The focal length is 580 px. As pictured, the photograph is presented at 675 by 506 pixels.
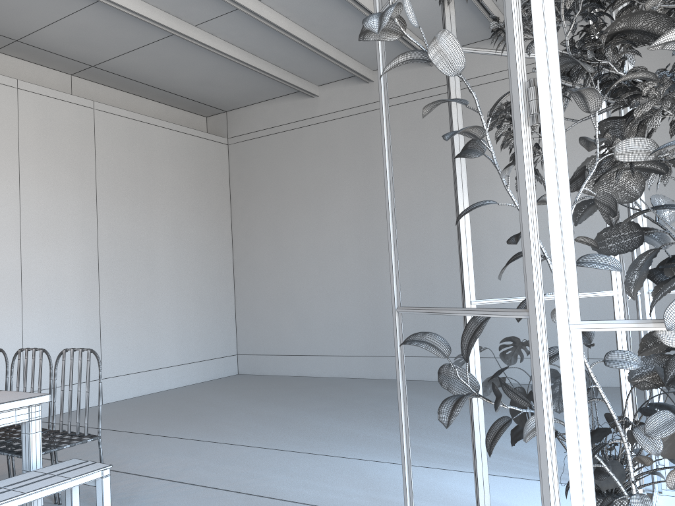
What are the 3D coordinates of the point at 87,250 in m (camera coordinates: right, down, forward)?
(-3.12, -0.03, 7.28)

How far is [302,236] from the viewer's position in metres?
8.84

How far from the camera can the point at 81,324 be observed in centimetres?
713

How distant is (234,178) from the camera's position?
9587mm

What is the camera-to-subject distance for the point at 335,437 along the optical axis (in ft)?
16.4

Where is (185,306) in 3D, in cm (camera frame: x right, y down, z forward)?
(-223, 79, 859)

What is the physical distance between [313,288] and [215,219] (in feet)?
6.52

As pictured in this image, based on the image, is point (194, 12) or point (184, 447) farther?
point (194, 12)

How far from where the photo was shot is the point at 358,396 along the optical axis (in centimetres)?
687

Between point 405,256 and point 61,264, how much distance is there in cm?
433

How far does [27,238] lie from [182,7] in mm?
3107

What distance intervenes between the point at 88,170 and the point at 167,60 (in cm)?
172

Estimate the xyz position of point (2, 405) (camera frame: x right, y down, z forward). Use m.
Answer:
(-1.62, 0.74, 2.83)

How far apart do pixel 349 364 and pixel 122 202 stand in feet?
12.6

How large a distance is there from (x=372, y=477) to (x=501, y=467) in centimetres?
87

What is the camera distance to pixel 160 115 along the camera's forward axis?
9083 mm

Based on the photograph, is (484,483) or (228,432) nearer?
(484,483)

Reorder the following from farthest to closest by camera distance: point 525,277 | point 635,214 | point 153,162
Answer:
1. point 153,162
2. point 635,214
3. point 525,277

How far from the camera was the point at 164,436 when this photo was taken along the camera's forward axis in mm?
5379

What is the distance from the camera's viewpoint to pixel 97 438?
343 cm

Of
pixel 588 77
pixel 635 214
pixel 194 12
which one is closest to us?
pixel 588 77

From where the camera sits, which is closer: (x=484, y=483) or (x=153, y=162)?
(x=484, y=483)

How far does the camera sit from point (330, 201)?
8592 mm
